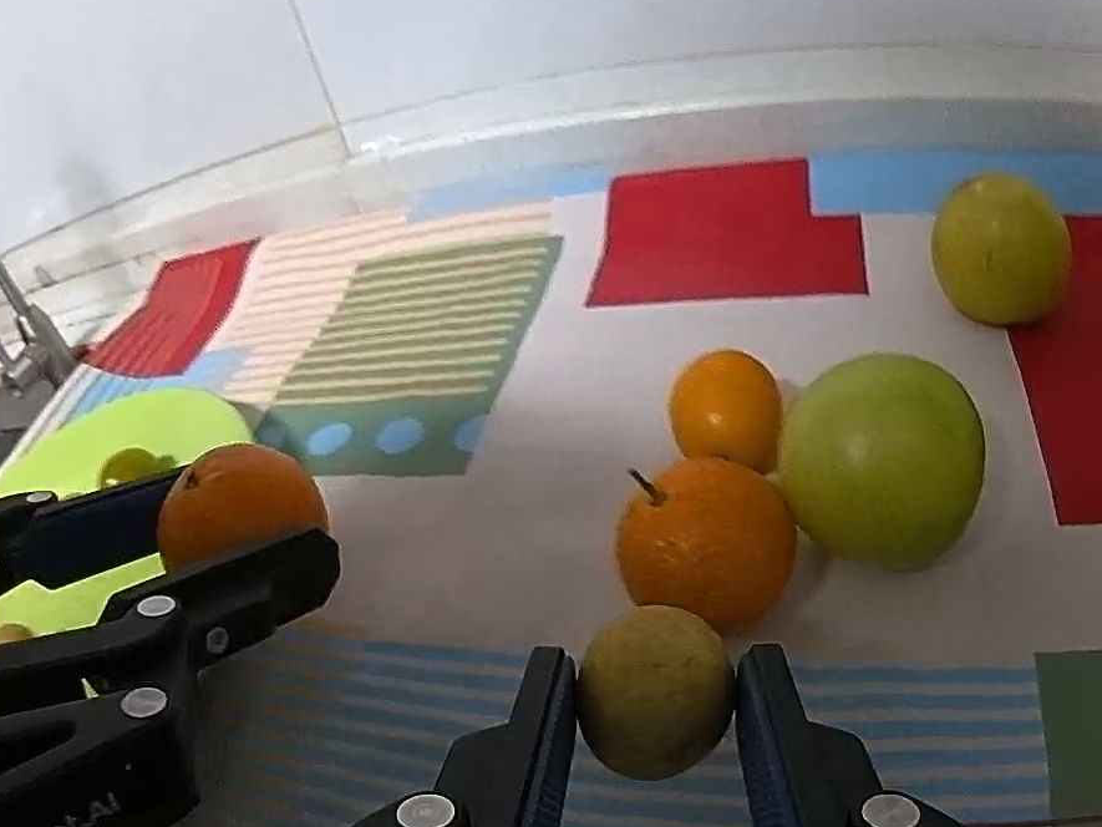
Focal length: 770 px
Query: How far is the green apple seen at column 882, row 444 from me, looking through this camera? Roughly is fine.
Result: 156 mm
Query: the green apple seen at column 882, row 444 broader than 20 mm
Answer yes or no.
Result: yes
Query: Which is at a greater distance from the camera, the yellow-green fruit seen at column 654, row 691 or the brownish round fruit seen at column 239, row 495?
Result: the brownish round fruit
